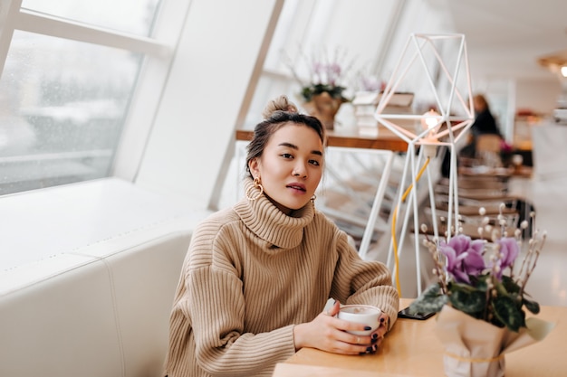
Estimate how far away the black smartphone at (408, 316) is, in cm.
156.5
